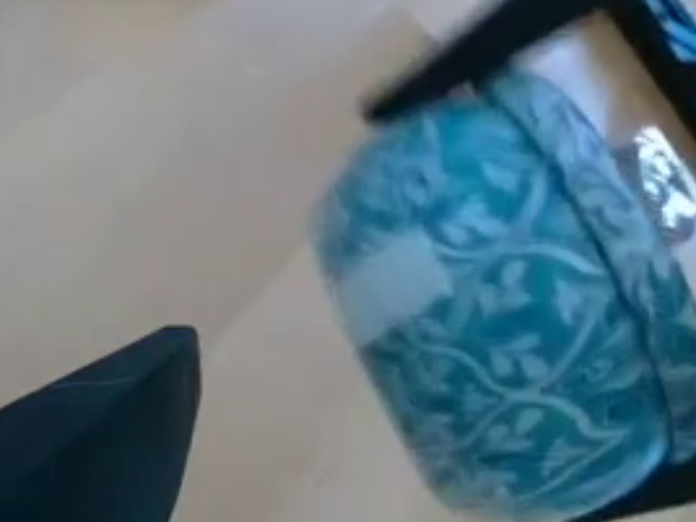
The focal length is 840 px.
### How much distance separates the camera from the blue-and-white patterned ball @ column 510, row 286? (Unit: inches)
3.8 inches

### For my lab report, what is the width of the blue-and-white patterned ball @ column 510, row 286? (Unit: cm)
3.9 centimeters

